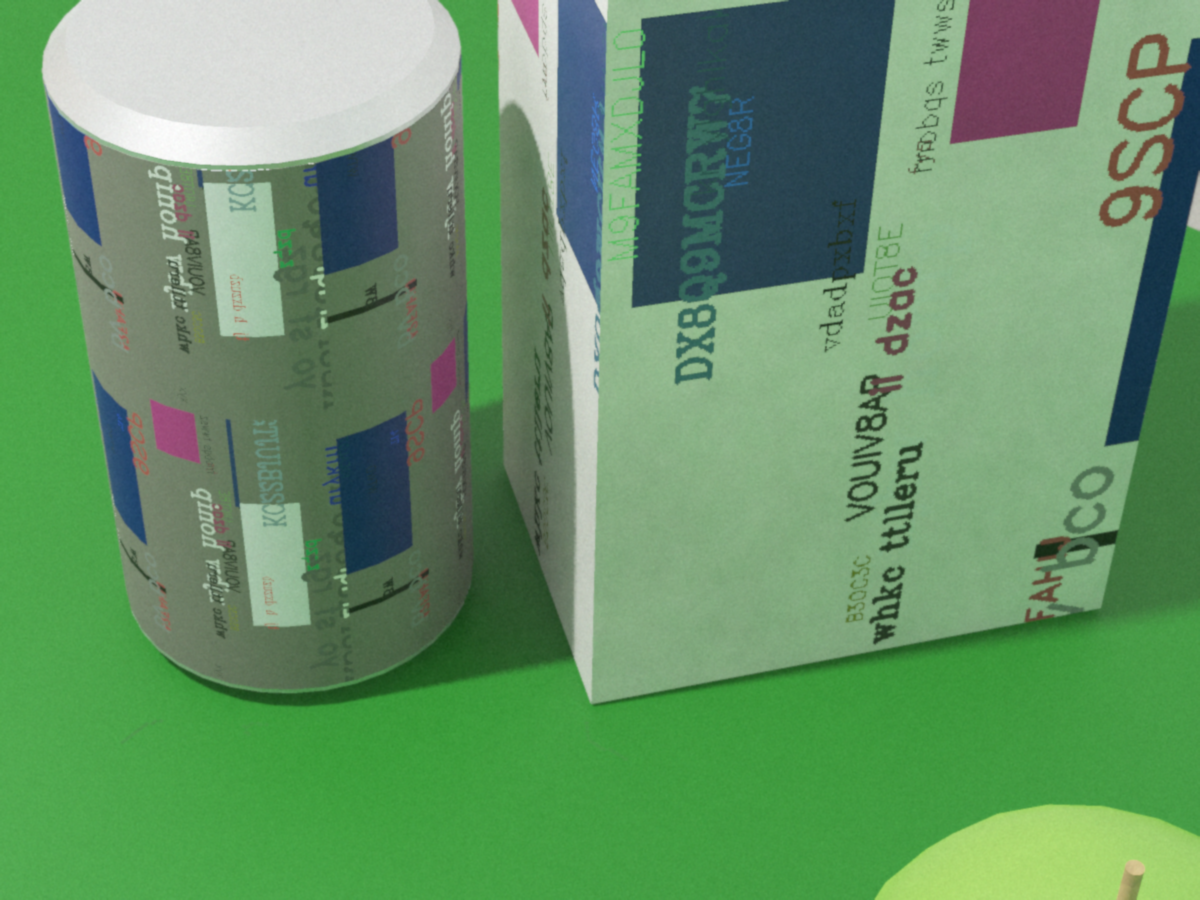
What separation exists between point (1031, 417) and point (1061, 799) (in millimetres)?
68

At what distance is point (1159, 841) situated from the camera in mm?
314

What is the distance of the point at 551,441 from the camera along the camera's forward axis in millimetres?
415

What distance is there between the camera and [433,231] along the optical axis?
0.368 metres

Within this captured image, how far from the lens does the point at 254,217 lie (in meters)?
0.346

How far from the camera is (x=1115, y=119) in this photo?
36.2cm

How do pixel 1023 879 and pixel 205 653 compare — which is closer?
pixel 1023 879

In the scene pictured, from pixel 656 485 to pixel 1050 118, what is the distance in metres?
0.089

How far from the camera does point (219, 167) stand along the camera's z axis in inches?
13.39

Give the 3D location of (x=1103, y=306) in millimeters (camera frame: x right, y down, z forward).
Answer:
(85, -24, 388)

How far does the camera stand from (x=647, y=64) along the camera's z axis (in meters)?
0.332

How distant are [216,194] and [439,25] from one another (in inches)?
1.92

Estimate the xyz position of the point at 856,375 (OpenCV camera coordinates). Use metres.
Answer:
(0.043, -0.012, 0.383)

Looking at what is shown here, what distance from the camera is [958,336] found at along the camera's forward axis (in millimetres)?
383

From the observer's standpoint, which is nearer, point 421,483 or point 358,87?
point 358,87

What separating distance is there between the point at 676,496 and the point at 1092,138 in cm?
9.1
